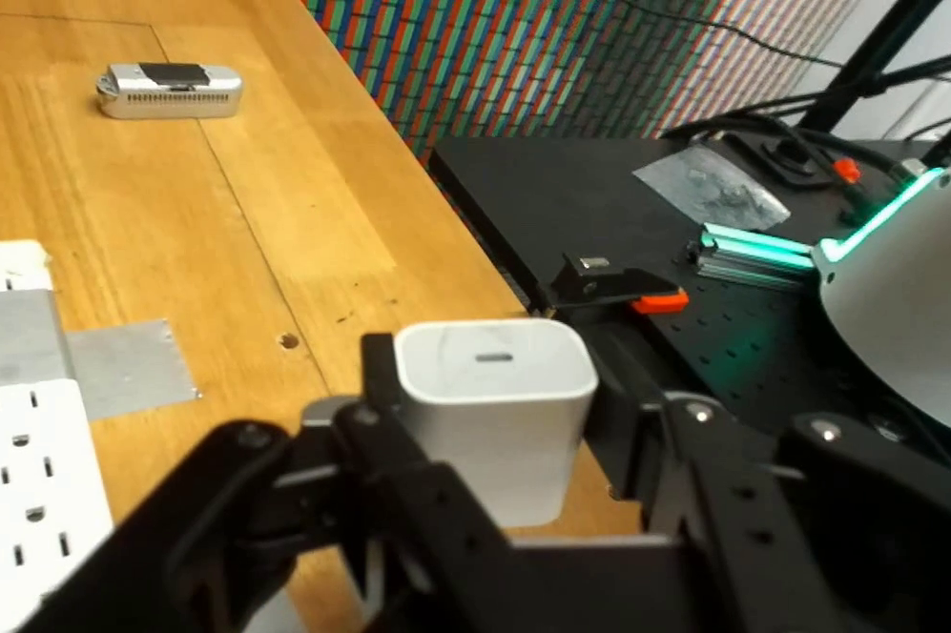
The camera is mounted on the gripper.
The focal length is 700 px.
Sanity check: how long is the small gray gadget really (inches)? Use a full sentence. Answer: The length of the small gray gadget is about 3.4 inches.
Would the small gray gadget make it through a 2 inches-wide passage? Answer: Yes.
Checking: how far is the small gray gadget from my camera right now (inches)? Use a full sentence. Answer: Along the camera's viewing axis, the small gray gadget is 16.2 inches out.
